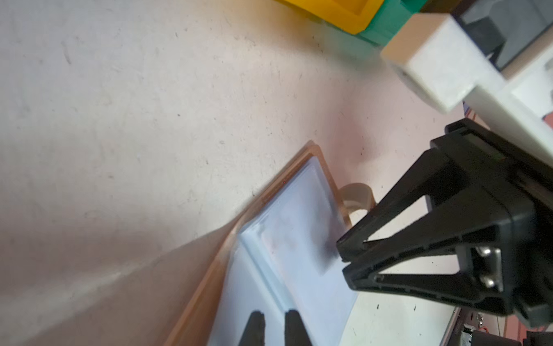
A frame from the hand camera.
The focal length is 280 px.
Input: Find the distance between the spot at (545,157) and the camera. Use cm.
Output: 12.6
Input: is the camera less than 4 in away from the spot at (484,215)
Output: no
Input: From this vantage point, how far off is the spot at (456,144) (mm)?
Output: 165
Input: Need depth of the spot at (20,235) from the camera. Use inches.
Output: 3.1
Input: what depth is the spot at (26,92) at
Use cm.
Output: 8.0
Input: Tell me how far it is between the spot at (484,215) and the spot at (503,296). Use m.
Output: 0.049
